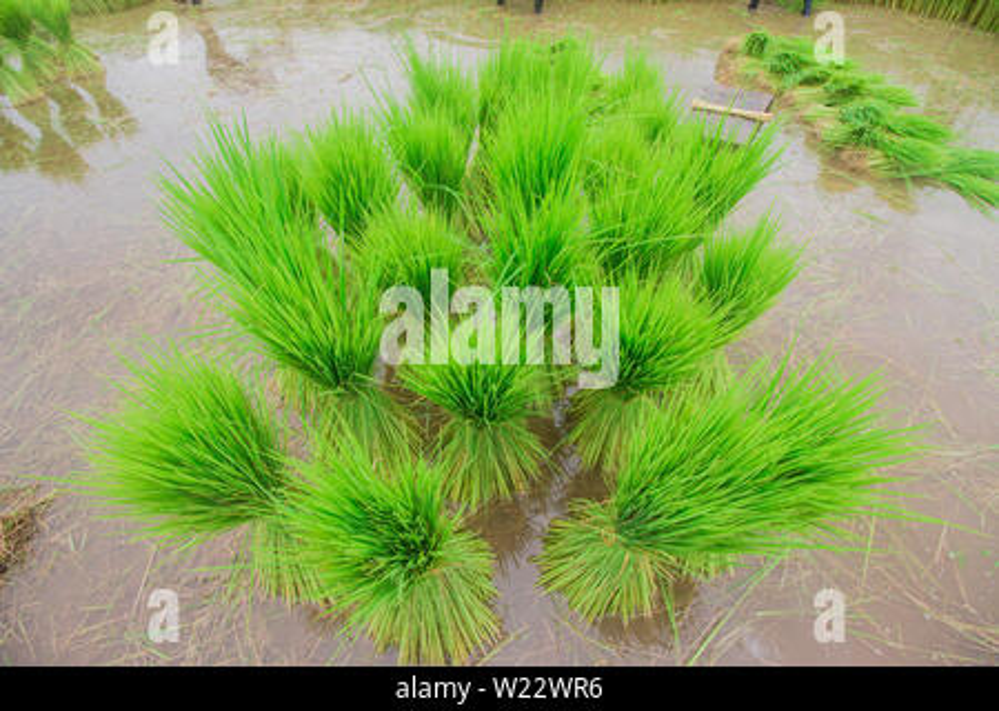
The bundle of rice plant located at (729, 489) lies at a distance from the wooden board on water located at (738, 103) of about 1.94 metres.
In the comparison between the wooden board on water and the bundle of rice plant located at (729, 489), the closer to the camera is the bundle of rice plant.
